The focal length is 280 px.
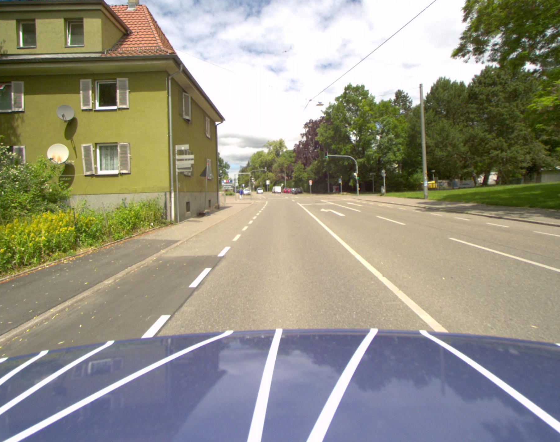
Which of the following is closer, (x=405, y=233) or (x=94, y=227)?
(x=94, y=227)

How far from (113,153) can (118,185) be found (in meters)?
1.46

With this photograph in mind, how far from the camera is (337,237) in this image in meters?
8.94

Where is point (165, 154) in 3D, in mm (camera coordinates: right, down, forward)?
(-4790, -2819, 11521)

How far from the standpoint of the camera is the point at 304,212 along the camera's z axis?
57.7 feet

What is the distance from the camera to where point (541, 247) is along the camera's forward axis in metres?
7.19

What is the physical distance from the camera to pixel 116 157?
38.7 feet

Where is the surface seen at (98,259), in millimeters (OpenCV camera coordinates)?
(-4384, 894, 6898)

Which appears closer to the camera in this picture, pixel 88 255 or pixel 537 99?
pixel 88 255

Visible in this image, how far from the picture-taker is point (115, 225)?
904 cm

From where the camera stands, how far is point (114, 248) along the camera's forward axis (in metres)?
8.02

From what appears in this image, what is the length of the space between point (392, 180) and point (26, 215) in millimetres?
47100

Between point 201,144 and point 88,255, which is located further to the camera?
point 201,144

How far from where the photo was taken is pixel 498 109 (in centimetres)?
3197

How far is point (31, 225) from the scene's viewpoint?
6.75 meters

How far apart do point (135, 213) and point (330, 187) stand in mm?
50142

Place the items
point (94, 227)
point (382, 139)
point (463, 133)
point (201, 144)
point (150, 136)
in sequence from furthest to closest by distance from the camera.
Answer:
point (382, 139) → point (463, 133) → point (201, 144) → point (150, 136) → point (94, 227)

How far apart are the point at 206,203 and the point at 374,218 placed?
10.0 meters

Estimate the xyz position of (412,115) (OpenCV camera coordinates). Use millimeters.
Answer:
(18402, -14674, 37765)

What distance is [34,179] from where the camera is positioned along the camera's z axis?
27.6 feet

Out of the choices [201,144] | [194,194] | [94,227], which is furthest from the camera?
[201,144]

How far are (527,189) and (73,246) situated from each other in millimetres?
29112

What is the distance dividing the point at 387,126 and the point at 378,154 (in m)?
4.39
